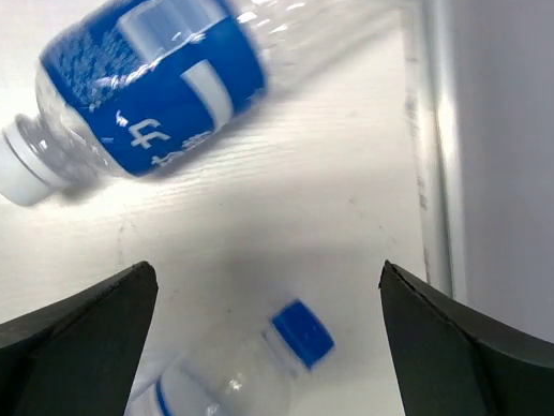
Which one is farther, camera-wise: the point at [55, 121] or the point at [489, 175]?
The point at [489, 175]
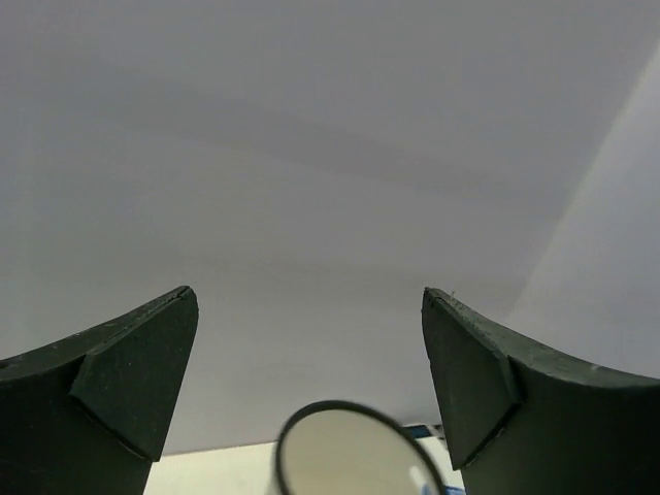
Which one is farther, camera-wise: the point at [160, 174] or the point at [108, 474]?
The point at [160, 174]
